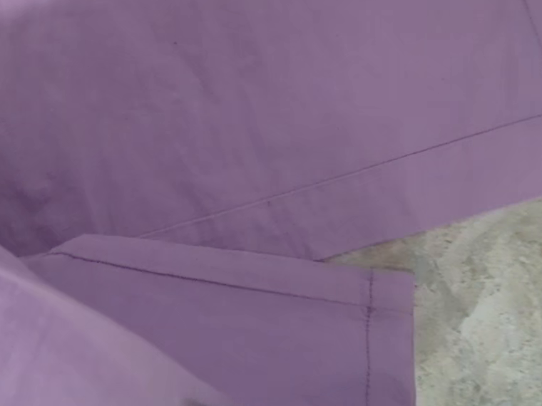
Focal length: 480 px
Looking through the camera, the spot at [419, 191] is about 23 cm away.
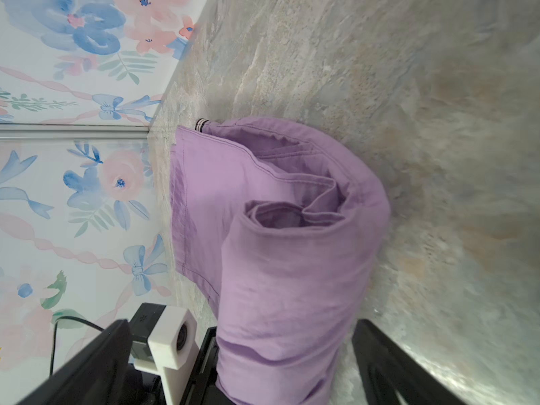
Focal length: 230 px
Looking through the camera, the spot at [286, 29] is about 18 cm away.
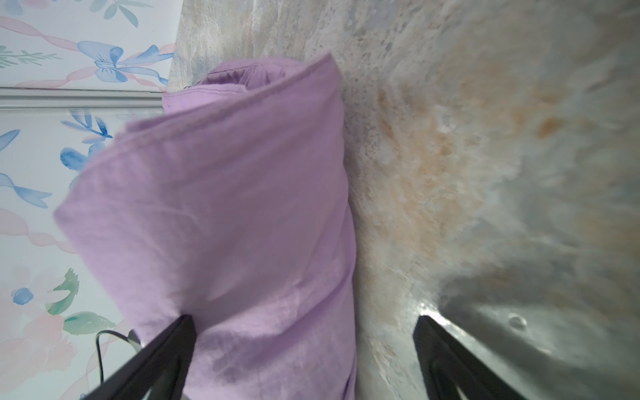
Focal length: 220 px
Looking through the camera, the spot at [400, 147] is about 10 cm away.
